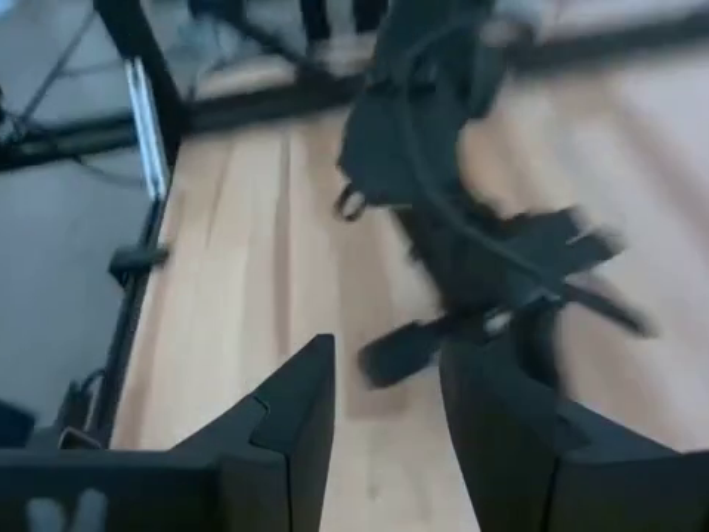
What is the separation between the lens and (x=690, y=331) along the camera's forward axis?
1.147ft

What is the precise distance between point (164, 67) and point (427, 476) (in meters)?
0.507

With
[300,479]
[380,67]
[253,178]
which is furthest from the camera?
[253,178]

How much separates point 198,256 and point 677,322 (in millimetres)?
409

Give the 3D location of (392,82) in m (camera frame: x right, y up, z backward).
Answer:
(0.018, 0.091, -0.239)

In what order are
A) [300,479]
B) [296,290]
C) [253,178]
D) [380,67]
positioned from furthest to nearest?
1. [253,178]
2. [296,290]
3. [380,67]
4. [300,479]

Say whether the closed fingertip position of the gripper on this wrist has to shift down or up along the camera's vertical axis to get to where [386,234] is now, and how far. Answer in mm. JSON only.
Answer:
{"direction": "up", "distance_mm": 49}

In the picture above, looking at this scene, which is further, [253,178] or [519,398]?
[253,178]

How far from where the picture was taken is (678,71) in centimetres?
54.9

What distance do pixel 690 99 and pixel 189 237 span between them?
1.797 ft

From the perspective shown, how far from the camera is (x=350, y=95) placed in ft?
1.941

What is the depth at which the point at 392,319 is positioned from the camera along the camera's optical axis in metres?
0.390

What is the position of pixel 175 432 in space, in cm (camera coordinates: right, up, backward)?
(-13.4, -12.4, -35.3)

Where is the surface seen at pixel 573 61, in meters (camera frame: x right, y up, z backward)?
(0.263, 0.246, -0.581)

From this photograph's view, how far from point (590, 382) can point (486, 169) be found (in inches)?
9.37

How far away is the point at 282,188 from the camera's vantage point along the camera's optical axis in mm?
515

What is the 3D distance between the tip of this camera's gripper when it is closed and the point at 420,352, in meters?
0.182

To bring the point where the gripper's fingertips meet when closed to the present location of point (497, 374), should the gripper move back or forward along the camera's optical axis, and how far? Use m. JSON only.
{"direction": "back", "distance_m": 0.025}

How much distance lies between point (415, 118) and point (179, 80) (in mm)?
441

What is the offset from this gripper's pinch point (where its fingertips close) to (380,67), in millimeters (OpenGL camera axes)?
(5, 119, -133)

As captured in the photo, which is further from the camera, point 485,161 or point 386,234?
point 485,161

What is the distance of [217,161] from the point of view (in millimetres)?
560

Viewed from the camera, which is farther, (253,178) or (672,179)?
(253,178)

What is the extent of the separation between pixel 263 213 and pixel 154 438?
237mm

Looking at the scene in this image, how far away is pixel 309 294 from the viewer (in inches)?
16.48

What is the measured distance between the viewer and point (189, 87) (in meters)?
0.641

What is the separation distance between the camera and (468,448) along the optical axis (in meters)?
0.088
